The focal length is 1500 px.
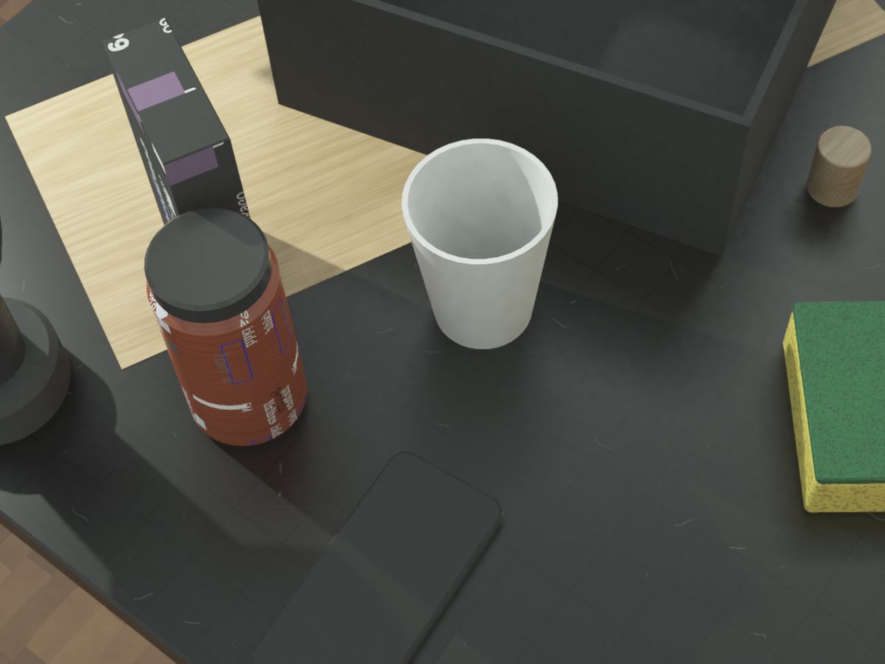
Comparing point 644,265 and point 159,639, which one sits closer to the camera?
point 159,639

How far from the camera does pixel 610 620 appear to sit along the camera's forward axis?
0.776 meters

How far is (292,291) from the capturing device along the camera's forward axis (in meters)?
0.890

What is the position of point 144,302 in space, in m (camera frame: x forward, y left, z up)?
(0.891, 0.176, 0.018)

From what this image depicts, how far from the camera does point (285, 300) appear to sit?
30.21 inches

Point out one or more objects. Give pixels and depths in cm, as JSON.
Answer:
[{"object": "cup", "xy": [481, 222], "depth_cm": 85.9}, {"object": "jar", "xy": [226, 324], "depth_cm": 73.2}]

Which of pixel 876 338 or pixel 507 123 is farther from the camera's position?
pixel 507 123

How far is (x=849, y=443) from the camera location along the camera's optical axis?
77.8 cm

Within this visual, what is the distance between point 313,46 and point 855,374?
14.48 inches

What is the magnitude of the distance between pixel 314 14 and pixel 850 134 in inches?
12.69

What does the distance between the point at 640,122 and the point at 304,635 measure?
1.079ft

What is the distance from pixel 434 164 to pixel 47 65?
32.6cm

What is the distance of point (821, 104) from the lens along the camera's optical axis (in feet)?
3.114

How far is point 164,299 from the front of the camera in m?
0.722

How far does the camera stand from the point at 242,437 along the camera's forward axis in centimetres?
82.3

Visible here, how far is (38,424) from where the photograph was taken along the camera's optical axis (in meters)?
0.842

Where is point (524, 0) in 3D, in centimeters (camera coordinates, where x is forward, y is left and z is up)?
(100.1, -5.5, 22.1)

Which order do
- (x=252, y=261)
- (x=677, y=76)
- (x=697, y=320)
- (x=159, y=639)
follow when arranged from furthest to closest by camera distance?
(x=677, y=76) → (x=697, y=320) → (x=159, y=639) → (x=252, y=261)
